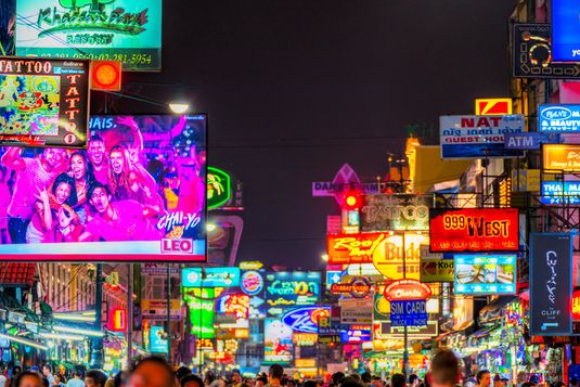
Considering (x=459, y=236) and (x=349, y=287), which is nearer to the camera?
(x=459, y=236)

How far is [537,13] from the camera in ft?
189

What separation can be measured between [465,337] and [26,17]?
3815 centimetres

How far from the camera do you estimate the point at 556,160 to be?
4284 centimetres

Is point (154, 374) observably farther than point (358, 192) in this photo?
No

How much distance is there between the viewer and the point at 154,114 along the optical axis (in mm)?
30418

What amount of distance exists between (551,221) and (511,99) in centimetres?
871

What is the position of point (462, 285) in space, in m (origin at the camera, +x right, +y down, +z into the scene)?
(5.64, 3.01, 42.21)

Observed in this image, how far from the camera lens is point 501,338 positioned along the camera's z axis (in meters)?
53.6

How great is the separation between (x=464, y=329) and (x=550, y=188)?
78.4ft

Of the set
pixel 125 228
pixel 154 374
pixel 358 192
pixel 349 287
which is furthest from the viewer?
pixel 358 192

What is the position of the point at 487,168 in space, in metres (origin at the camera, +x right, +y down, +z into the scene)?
(9.49, -1.20, 62.05)

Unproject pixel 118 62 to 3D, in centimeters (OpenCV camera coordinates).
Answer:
(-420, -321, 3184)

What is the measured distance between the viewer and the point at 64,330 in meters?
44.3

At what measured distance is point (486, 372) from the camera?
67.8 feet

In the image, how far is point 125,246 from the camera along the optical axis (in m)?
29.9

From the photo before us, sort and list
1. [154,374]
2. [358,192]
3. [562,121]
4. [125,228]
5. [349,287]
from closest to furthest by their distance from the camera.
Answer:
1. [154,374]
2. [125,228]
3. [562,121]
4. [349,287]
5. [358,192]

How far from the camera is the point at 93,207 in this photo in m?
30.1

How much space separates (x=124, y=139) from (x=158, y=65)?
373cm

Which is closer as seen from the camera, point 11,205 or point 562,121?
point 11,205

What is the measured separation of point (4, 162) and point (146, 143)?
3354 mm

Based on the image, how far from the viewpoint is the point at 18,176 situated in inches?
1196

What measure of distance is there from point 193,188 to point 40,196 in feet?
11.6
